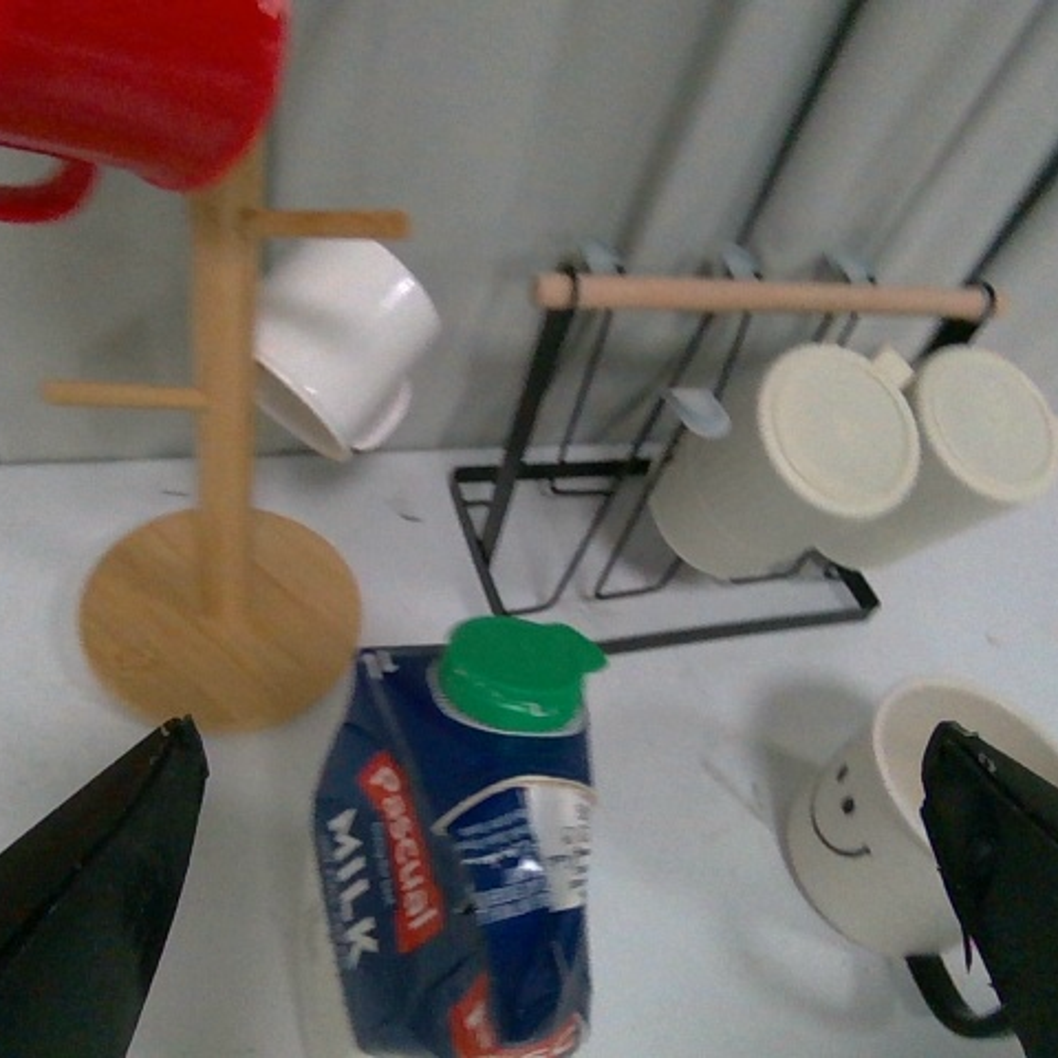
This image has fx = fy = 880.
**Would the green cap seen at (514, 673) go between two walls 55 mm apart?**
Yes

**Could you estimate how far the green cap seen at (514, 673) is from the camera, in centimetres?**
17.8 cm

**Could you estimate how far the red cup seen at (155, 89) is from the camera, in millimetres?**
187 mm

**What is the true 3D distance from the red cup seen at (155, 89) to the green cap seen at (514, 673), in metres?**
0.146 m

